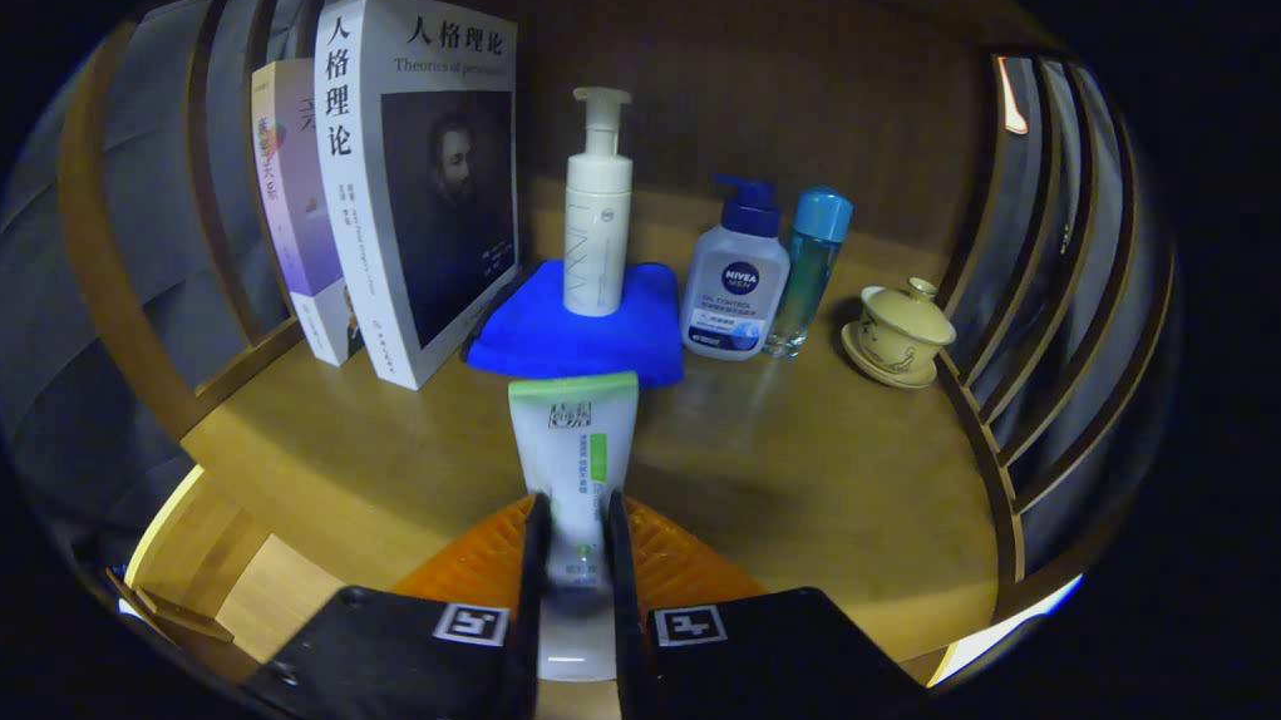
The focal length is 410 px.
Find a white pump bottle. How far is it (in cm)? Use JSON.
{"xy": [597, 211], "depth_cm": 24.4}
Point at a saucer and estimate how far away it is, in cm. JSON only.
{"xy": [883, 375], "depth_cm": 23.8}
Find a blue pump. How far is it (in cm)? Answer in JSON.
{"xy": [737, 280], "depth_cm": 23.2}
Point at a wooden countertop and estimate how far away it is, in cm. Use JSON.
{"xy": [816, 474], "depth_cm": 19.0}
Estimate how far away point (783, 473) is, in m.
0.19
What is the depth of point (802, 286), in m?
0.24
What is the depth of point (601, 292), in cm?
27.8
